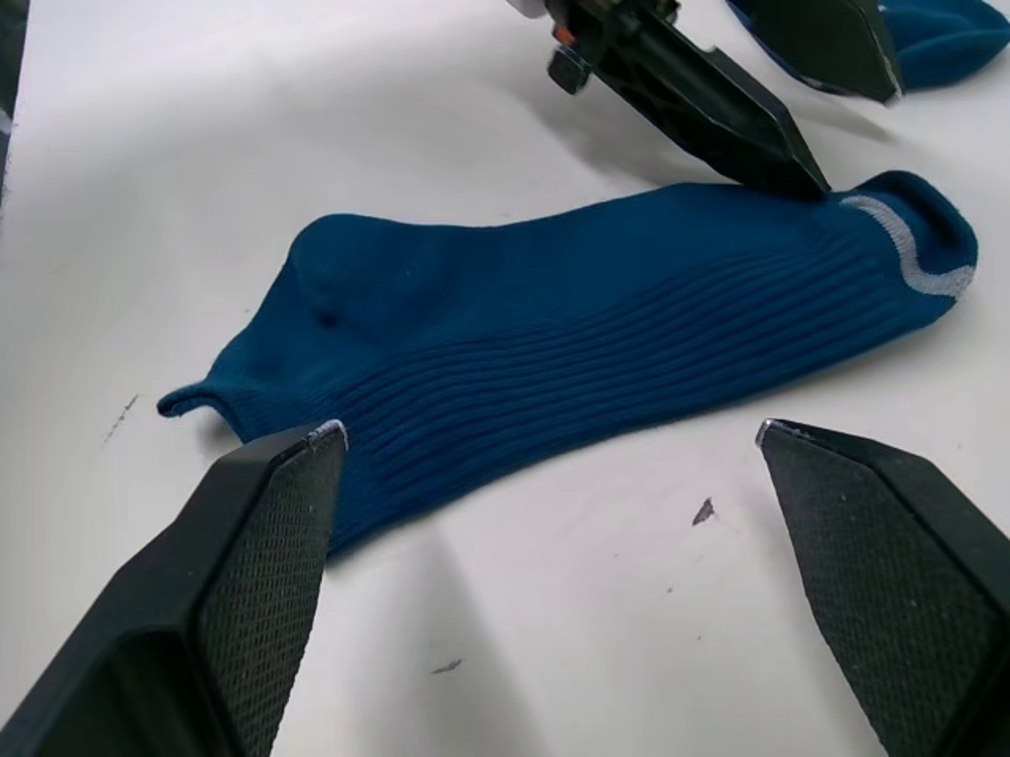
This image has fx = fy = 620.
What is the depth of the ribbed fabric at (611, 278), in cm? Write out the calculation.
Real size ≈ 18.7 cm
Endpoints: (230, 422), (893, 173)
Apparent size = √((893 − 230)² + (422 − 173)²) = 708 px
Distance = focal length × real size ÷ apparent size = 620 × 18.7 ÷ 708 = 16.4 cm
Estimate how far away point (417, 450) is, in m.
0.146
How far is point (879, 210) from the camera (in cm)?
15.9
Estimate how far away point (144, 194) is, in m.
0.233
